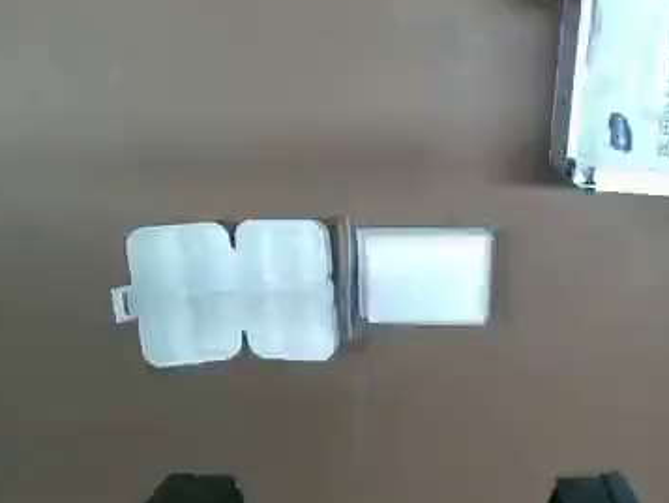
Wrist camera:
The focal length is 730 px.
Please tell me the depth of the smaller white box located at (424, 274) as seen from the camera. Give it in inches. ~21.1 inches
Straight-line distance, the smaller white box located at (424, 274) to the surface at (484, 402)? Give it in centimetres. ~12.1 centimetres
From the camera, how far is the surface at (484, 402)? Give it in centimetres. ~57.0 centimetres
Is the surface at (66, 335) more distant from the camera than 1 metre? nope
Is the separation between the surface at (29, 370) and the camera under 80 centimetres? yep
